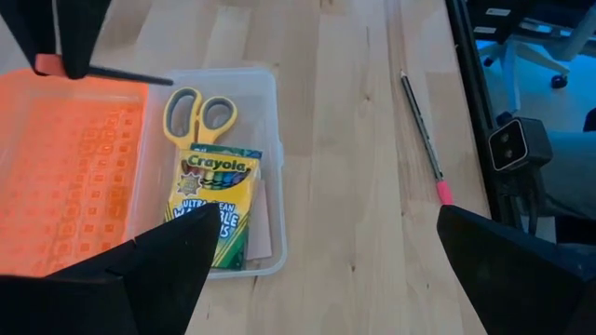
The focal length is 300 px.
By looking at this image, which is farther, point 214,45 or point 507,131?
point 214,45

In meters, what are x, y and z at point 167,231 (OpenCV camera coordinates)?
(-0.036, 0.017, 0.082)

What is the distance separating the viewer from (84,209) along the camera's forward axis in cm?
28.8

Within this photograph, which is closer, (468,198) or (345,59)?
(468,198)

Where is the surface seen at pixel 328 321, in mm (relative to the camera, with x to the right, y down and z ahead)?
(24, 132, 262)

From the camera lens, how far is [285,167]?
0.323 metres

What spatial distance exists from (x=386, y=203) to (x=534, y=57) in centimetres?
150.7

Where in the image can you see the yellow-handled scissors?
[199,110]

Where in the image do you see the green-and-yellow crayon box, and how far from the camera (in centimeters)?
(237, 192), 26.1 centimeters

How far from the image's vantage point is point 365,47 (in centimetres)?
40.5

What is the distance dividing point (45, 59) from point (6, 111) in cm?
20.9

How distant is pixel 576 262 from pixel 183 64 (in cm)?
40.3

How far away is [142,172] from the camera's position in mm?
287

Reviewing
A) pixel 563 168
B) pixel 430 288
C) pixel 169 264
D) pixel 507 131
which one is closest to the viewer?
pixel 169 264

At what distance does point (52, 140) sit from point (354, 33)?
15.15 inches

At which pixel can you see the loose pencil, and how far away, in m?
(424,130), 0.346 m

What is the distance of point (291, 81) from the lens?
373 millimetres

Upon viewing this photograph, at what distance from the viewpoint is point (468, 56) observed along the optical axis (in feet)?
1.338

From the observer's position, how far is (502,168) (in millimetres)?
308

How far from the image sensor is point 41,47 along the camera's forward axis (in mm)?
153
